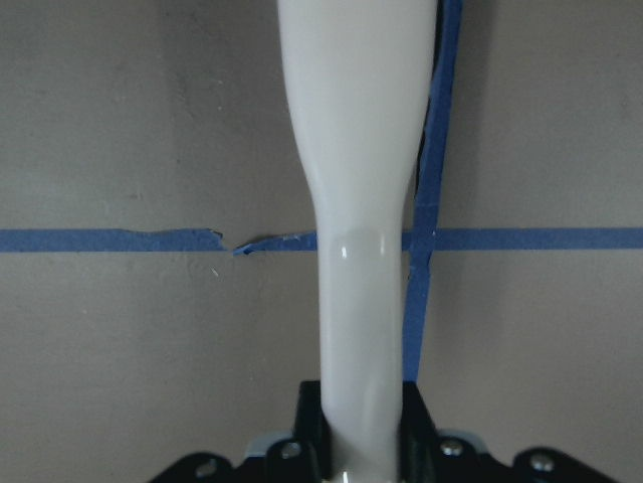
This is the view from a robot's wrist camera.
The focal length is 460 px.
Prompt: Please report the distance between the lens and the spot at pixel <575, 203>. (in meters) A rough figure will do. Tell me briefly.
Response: Depth: 0.19 metres.

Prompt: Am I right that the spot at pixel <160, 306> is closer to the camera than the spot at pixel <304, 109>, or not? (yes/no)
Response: No.

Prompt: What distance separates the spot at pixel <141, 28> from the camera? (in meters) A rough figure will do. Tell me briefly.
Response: 0.16 metres, roughly.

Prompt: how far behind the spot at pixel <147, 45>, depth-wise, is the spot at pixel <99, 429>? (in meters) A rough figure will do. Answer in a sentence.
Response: The spot at pixel <99, 429> is farther by 0.07 metres.

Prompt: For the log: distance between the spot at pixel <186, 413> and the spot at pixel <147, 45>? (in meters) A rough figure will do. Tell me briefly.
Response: roughly 0.17 metres

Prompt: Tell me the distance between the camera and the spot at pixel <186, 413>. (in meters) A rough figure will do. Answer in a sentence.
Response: It's 0.23 metres away.

